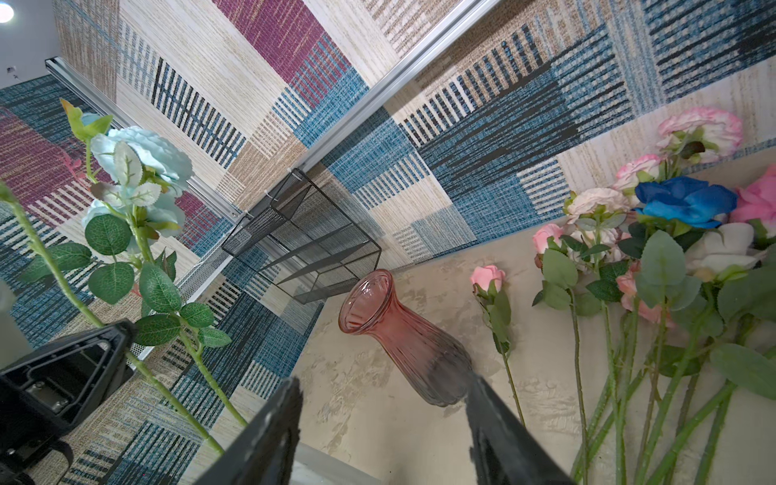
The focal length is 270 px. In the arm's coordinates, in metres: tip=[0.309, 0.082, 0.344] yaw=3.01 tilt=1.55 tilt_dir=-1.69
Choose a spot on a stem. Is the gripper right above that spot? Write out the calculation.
Stem: at (575, 322)
Where the gripper would land: below the picture
Gap right in the picture ~ 0.093 m
Gap up in the picture ~ 0.211 m
Picture right, in the arm's axes = (cos(yaw), sin(yaw)) = (cos(3.01), sin(3.01)) = (-0.991, 0.131)
Picture up, in the arm's axes = (-sin(yaw), cos(yaw)) = (-0.131, -0.991)
Move = gap right * picture right + gap up * picture up = 0.093 * (-0.991, 0.131) + 0.211 * (-0.131, -0.991) = (-0.120, -0.197) m
Target = tip + move = (0.309, 0.082) + (-0.120, -0.197) = (0.189, -0.115) m
Length of the move = sqrt((-0.120)**2 + (-0.197)**2) = 0.231 m
Lined up (within 0.02 m)? 0.231 >= 0.02, so no
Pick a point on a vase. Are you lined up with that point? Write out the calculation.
Vase: at (432, 359)
Where the gripper would land: below the picture
Gap right in the picture ~ -0.092 m
Gap up in the picture ~ 0.211 m
Picture right, in the arm's axes = (cos(yaw), sin(yaw)) = (cos(3.01), sin(3.01)) = (-0.991, 0.131)
Picture up, in the arm's axes = (-sin(yaw), cos(yaw)) = (-0.131, -0.991)
Move = gap right * picture right + gap up * picture up = -0.092 * (-0.991, 0.131) + 0.211 * (-0.131, -0.991) = (0.064, -0.221) m
Target = tip + move = (0.309, 0.082) + (0.064, -0.221) = (0.373, -0.139) m
Length of the move = sqrt(0.064**2 + (-0.221)**2) = 0.230 m
Lined up (within 0.02 m)? 0.230 >= 0.02, so no
